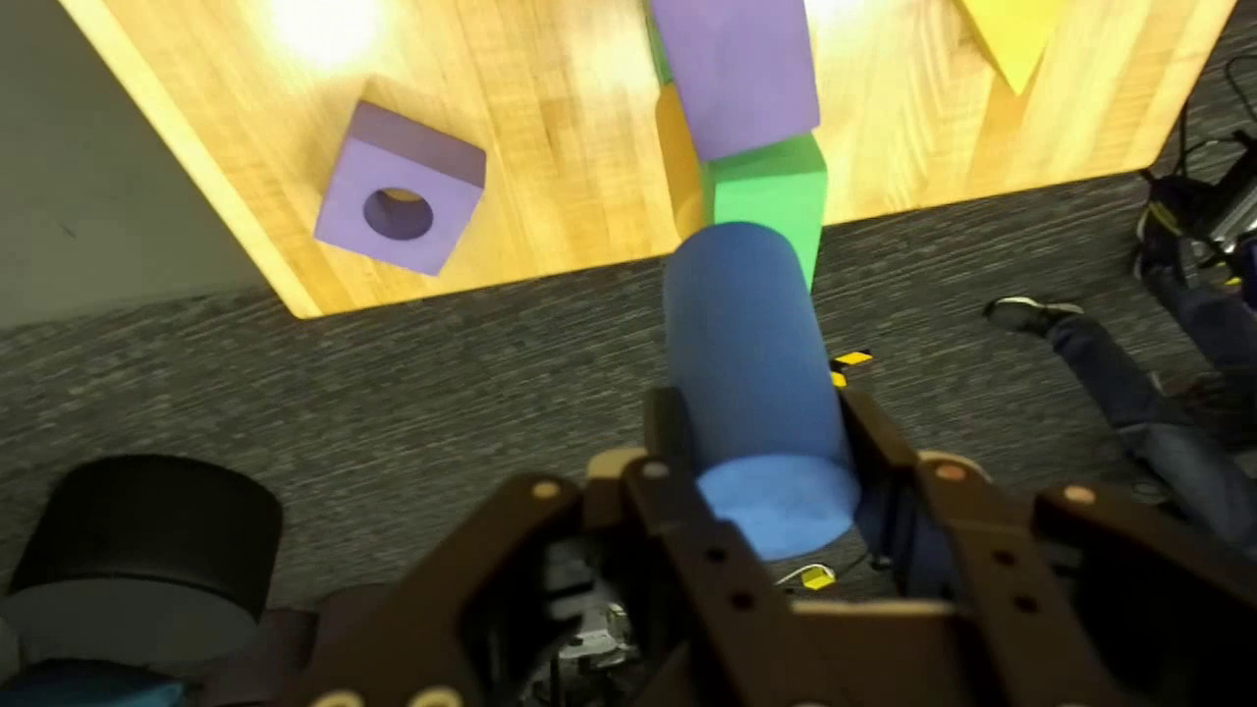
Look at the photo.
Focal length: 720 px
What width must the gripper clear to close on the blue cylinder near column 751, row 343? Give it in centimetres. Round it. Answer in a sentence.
To fit around the blue cylinder near column 751, row 343, the fingers should spread 3 cm.
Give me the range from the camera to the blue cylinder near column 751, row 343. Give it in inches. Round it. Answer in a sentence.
Along the camera's viewing axis, the blue cylinder near column 751, row 343 is 6 in out.
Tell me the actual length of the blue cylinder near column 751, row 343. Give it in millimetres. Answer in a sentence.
At full length, the blue cylinder near column 751, row 343 measures close to 85 mm.
